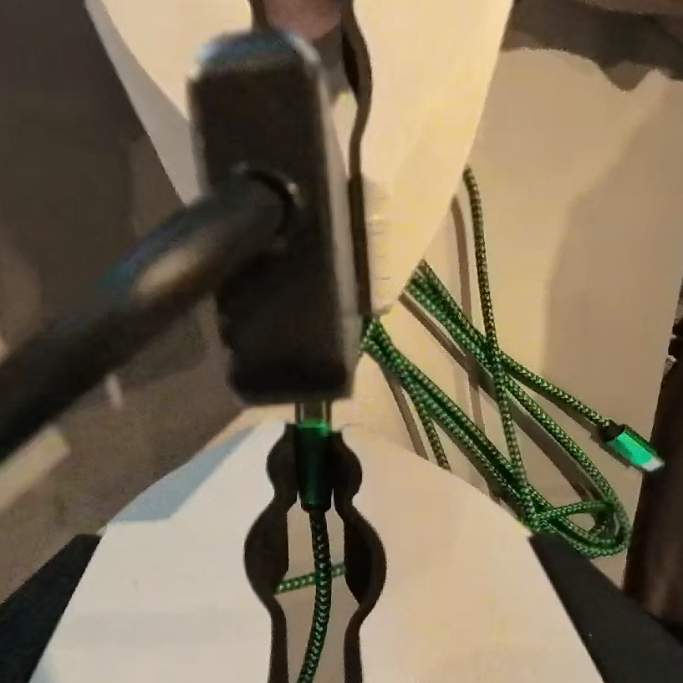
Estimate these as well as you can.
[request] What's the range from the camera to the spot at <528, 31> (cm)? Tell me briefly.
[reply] Along the camera's viewing axis, the spot at <528, 31> is 28.1 centimeters out.
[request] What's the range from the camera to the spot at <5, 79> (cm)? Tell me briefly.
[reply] Along the camera's viewing axis, the spot at <5, 79> is 22.0 centimeters out.
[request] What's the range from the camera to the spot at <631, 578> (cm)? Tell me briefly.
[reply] Along the camera's viewing axis, the spot at <631, 578> is 27.2 centimeters out.
